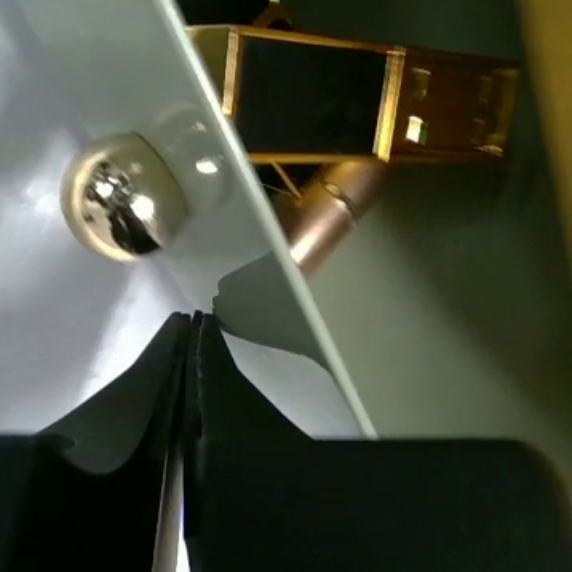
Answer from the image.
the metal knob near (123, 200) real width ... 2.2 centimetres
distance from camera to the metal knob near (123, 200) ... 11.8 centimetres
